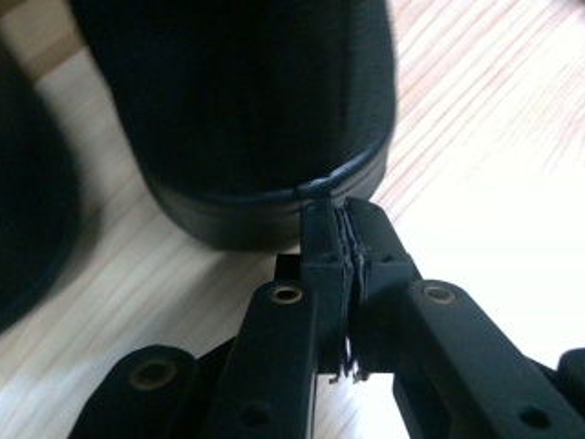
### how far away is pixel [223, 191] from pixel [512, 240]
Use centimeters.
10.4 centimeters

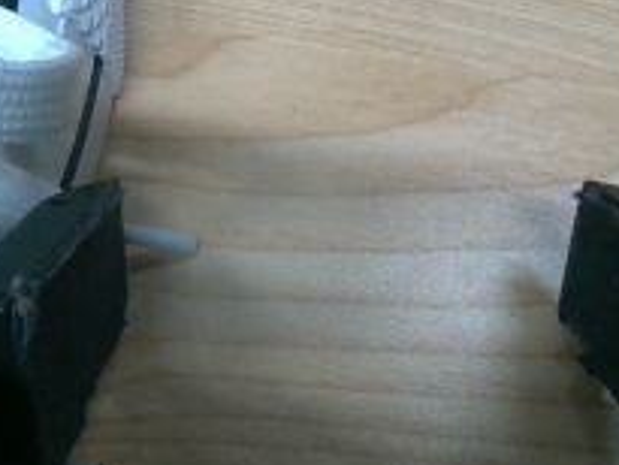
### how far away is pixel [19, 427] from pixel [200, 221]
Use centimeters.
5.5 centimeters

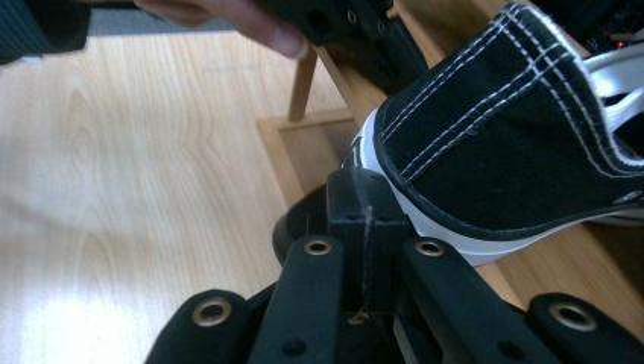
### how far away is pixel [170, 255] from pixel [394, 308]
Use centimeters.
26.6 centimeters

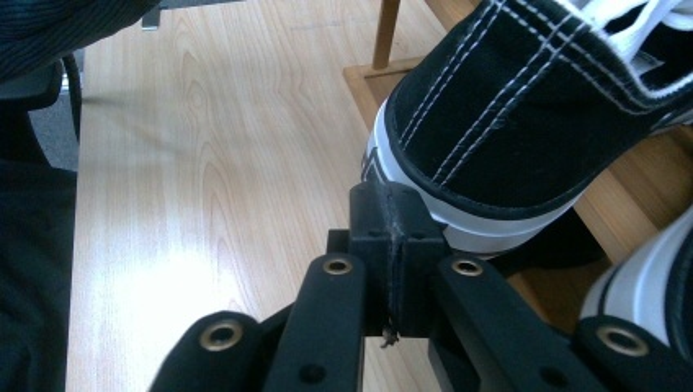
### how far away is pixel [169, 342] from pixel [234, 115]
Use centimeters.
24.5 centimeters

